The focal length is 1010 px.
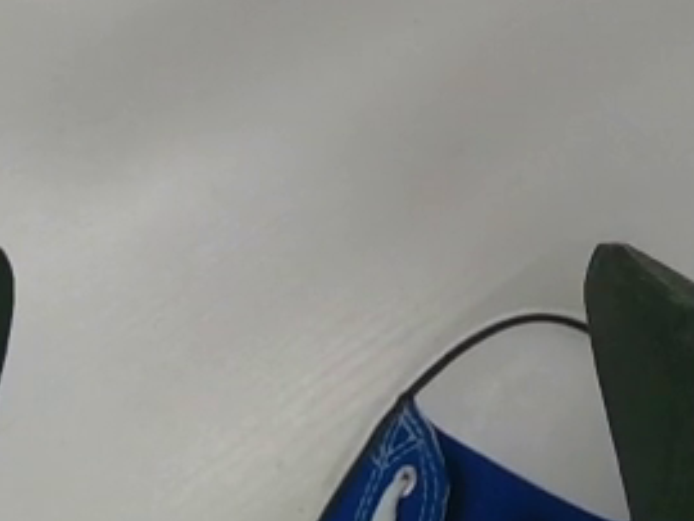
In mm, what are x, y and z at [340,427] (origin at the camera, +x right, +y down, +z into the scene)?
(-2, 55, 346)

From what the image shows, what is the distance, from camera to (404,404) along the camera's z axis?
1.033 ft

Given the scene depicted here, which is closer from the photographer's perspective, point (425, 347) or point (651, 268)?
point (651, 268)

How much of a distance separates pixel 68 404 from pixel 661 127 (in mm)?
230

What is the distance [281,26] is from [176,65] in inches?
1.72

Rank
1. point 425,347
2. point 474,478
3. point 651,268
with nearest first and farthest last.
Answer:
1. point 651,268
2. point 474,478
3. point 425,347

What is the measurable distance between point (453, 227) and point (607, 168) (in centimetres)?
5.7

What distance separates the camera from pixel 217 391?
1.167 feet

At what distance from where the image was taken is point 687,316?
0.116 meters

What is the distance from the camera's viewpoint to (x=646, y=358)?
0.421ft

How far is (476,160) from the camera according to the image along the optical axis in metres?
0.357

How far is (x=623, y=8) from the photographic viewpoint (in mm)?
359

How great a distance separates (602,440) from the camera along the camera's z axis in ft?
0.960

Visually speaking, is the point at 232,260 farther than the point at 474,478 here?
Yes

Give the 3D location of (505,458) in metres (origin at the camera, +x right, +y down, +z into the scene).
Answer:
(0.045, 0.055, 0.295)

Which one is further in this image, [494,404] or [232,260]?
[232,260]

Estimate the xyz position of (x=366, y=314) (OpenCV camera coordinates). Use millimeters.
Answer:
(6, 18, 352)

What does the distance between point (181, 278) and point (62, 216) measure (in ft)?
0.178

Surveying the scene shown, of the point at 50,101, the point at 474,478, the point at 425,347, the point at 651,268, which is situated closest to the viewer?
the point at 651,268

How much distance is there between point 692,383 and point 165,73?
304 mm

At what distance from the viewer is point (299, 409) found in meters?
0.350

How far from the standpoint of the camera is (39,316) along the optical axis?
14.65 inches

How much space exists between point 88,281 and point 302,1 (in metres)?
0.133
